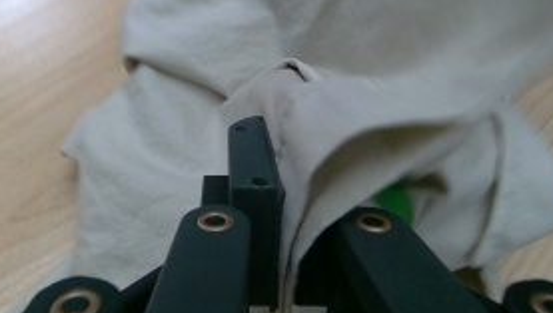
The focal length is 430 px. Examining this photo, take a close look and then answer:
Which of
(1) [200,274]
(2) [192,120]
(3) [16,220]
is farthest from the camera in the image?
(2) [192,120]

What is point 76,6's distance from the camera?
233mm

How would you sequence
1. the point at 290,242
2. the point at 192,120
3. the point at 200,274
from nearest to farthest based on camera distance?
1. the point at 200,274
2. the point at 290,242
3. the point at 192,120

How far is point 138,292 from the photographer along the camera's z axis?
0.066 metres

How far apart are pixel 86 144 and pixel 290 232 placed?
0.139 metres

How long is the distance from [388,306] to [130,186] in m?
0.145

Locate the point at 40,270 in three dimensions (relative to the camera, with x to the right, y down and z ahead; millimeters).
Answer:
(-94, 46, 167)

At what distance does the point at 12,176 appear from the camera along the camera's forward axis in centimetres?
18.2

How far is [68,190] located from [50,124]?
37 mm

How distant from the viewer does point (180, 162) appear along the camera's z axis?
192 millimetres

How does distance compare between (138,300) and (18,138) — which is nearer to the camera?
(138,300)

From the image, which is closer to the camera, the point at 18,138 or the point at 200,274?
the point at 200,274

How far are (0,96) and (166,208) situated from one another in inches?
4.16

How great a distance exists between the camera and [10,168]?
184 mm

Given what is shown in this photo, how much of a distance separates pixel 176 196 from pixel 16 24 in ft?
0.463

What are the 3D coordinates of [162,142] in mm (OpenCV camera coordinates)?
(-52, -6, 195)

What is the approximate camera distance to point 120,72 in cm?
21.6

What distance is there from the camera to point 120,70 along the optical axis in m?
0.216

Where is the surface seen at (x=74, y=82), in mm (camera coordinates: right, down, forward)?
(-102, -37, 209)

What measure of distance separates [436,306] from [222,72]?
0.556 feet

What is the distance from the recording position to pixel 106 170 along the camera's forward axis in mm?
183

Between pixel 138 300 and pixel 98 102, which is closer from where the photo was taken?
pixel 138 300

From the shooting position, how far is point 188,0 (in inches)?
9.09
